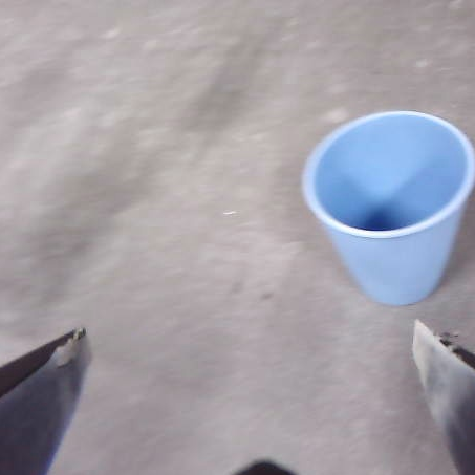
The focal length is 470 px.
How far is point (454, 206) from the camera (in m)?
0.225
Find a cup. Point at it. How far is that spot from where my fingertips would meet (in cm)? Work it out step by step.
Where the fingertips would meet: at (256, 341), depth ~ 13.4 cm
Cup: at (390, 204), depth ~ 31.7 cm
Ahead = object depth - fingertip depth = 31.7 - 13.4 = 18.3 cm
Right of the fingertips ~ 9.0 cm
Down from the fingertips ~ -5.6 cm
Total distance = sqrt(ahead**2 + right**2 + down**2) = sqrt(18.3**2 + 9.0**2 + (-5.6)**2) = 21.1 cm
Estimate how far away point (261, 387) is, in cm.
31.2
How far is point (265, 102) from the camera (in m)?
0.460
